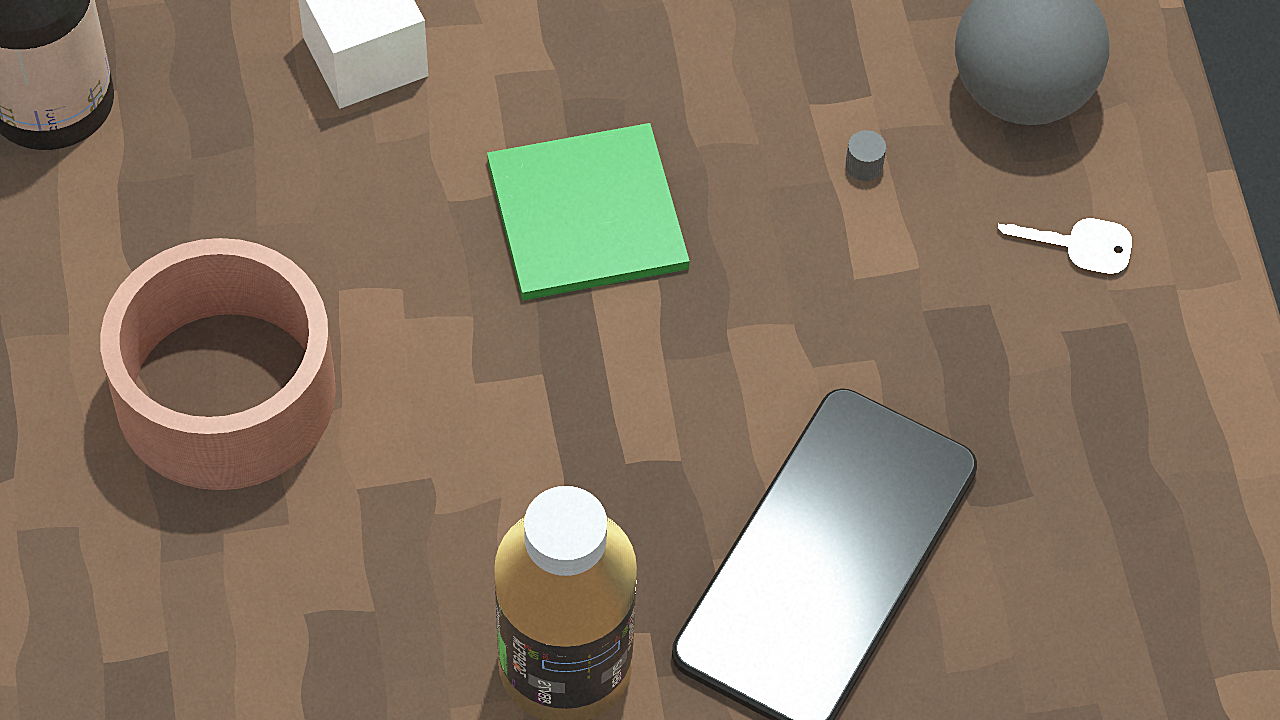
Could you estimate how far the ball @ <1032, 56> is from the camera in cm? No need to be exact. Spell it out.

one hundred twenty-nine centimetres

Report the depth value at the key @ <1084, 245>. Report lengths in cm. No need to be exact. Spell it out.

one hundred thirty-one centimetres

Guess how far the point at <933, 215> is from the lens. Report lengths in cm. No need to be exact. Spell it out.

one hundred thirty-two centimetres

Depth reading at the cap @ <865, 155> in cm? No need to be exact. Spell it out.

one hundred thirty-one centimetres

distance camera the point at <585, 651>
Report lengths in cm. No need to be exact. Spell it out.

one hundred fourteen centimetres

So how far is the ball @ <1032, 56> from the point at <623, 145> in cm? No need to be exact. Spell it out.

eighteen centimetres

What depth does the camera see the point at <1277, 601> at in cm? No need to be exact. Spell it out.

one hundred twenty-three centimetres

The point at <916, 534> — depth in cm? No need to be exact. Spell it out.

one hundred twenty-three centimetres

